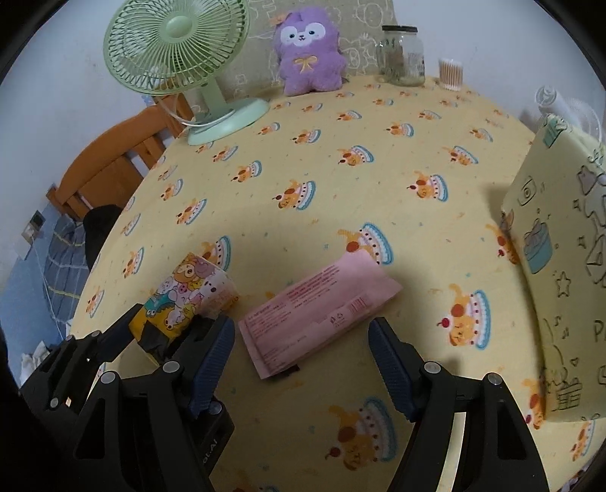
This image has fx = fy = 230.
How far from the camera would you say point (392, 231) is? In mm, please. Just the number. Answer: 153
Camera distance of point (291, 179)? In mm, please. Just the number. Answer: 212
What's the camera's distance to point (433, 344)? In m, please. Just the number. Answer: 0.106
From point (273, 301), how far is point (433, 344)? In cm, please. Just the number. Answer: 9.5
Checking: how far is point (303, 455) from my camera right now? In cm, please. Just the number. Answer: 8.8
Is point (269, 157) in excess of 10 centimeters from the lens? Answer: yes
